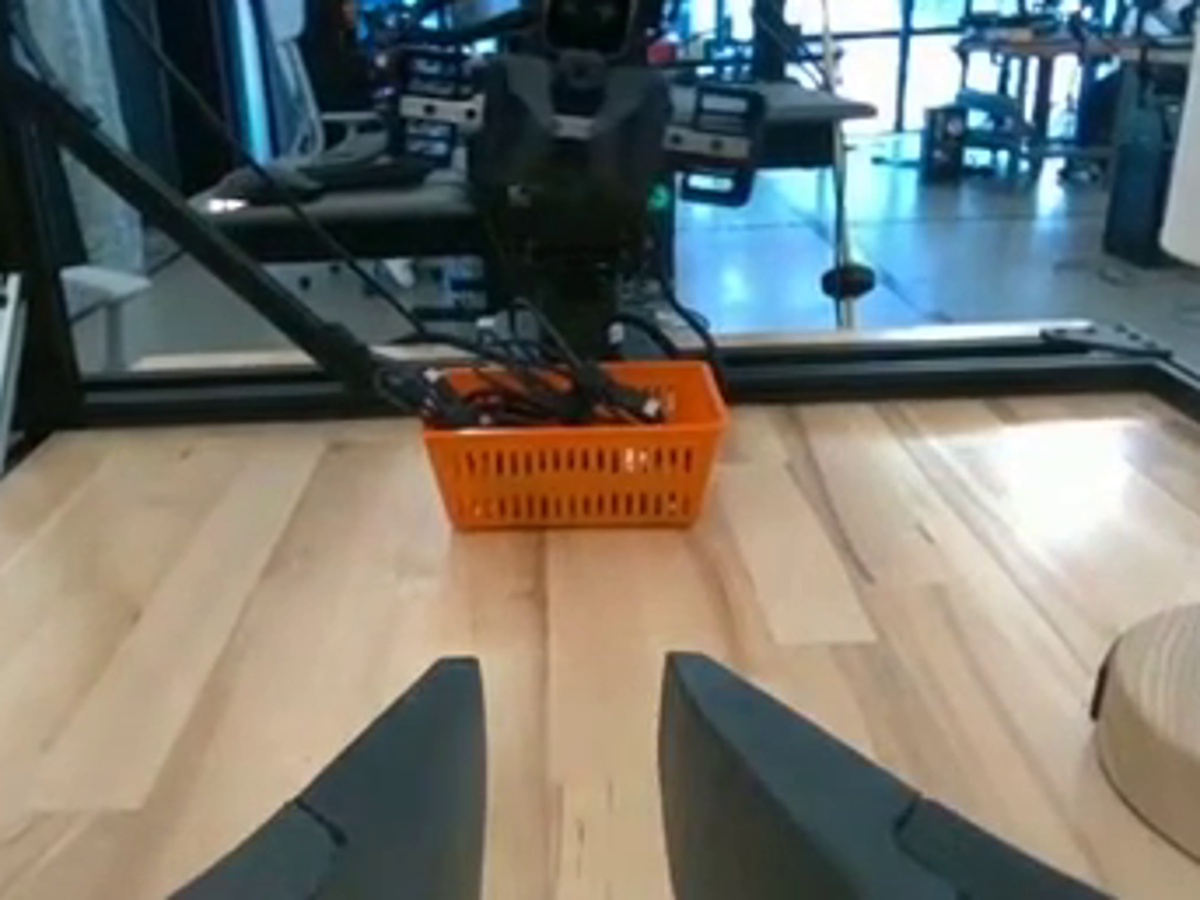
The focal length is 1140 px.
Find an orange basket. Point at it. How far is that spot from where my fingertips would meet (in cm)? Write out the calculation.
Where the fingertips would meet: at (579, 701), depth ≈ 10.9 cm
Orange basket: at (530, 478), depth ≈ 56.0 cm
Ahead = object depth − fingertip depth = 56.0 − 10.9 = 45.1 cm
Right of the fingertips ≈ 1.9 cm
Down from the fingertips ≈ -3.3 cm
Total distance = √(ahead² + right² + down²) = √(45.1² + 1.9² + (-3.3)²) = 45.3 cm
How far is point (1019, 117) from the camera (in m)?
4.623
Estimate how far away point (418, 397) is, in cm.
75.1
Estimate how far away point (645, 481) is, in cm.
55.8
